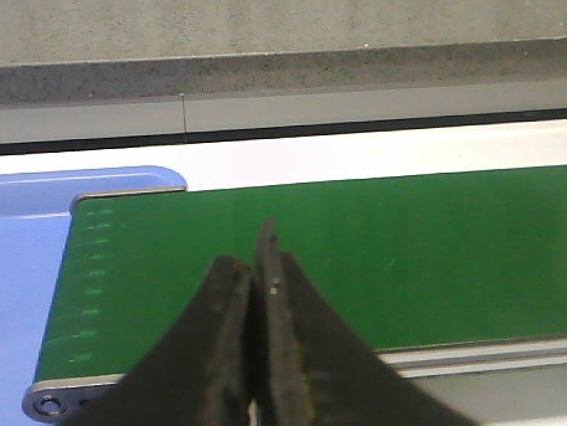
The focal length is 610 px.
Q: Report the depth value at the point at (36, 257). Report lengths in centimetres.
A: 46.7 centimetres.
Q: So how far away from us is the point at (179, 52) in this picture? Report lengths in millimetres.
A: 554 millimetres.
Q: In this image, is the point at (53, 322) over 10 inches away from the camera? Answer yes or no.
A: Yes.
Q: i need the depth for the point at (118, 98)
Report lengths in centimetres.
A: 56.3 centimetres.
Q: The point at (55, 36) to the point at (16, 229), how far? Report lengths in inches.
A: 8.1 inches.
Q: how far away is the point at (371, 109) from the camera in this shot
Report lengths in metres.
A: 0.619 metres.
